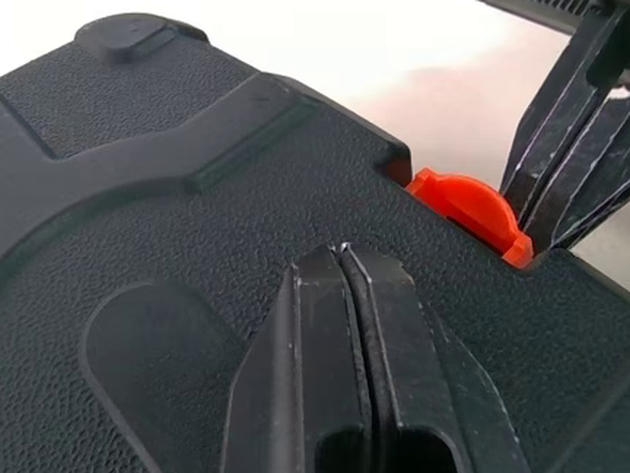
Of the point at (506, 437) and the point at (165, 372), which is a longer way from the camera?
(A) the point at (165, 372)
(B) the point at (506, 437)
A
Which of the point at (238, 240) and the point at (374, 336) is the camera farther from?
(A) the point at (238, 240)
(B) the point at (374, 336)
A
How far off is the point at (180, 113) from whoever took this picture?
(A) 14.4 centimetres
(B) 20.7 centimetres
A
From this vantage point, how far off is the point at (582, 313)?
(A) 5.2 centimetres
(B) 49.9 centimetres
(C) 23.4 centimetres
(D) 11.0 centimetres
D
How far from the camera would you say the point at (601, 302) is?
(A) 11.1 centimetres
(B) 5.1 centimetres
A
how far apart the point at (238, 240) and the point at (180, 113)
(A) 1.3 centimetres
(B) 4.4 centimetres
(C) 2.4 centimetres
B
